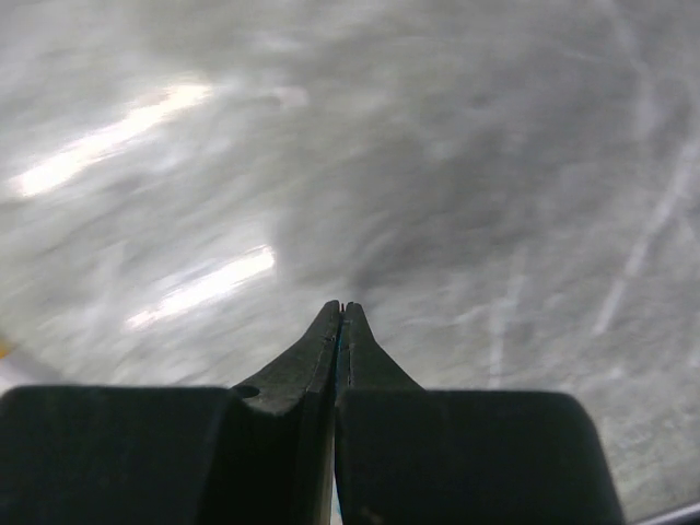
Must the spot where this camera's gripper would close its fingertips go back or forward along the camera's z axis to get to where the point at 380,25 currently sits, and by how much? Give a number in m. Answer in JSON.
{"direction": "back", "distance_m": 0.019}

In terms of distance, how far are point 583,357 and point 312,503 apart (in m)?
0.158

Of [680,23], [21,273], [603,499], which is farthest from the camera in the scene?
[21,273]

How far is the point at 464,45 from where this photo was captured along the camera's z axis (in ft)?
0.440

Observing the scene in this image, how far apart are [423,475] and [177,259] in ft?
0.486

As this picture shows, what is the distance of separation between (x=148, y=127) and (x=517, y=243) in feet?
0.449

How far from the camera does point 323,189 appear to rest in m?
0.151

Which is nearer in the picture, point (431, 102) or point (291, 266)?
point (431, 102)

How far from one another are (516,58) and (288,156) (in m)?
0.081

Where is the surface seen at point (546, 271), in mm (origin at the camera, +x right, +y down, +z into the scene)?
(74, 4, 169)

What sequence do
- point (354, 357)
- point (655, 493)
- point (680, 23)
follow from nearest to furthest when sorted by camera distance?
point (354, 357) < point (680, 23) < point (655, 493)

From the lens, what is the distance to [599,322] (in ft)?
0.593

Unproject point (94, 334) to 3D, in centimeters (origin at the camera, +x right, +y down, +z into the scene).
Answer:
(-10.6, 2.9, 17.0)

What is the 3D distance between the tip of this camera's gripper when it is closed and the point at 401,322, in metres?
0.036

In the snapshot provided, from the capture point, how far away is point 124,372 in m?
0.179

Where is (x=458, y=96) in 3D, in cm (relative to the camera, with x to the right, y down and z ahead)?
(3.3, -5.4, 14.1)

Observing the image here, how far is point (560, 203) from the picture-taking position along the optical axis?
158 mm

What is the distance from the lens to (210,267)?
161mm

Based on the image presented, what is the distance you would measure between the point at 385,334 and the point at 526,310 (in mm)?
59

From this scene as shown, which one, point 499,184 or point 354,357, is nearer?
point 354,357

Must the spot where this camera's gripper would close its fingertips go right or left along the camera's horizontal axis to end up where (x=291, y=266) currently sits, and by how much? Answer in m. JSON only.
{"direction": "left", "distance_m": 0.020}

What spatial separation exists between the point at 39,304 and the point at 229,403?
6.77 inches

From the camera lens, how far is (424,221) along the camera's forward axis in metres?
0.158

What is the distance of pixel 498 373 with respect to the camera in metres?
0.189

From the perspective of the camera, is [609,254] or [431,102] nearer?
[431,102]

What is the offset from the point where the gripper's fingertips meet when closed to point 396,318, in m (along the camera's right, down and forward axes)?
(0.021, 0.005, 0.025)

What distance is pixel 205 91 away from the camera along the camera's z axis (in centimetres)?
13.6
